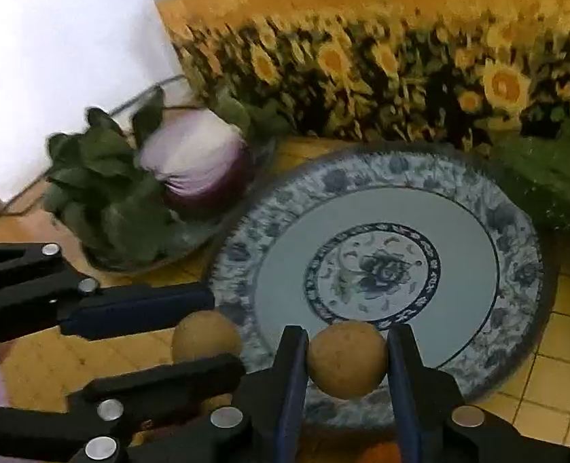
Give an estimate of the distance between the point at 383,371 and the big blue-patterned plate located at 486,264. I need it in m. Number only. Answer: 0.10
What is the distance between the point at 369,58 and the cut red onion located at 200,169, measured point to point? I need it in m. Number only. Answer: 0.12
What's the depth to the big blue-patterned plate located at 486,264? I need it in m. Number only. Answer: 0.18
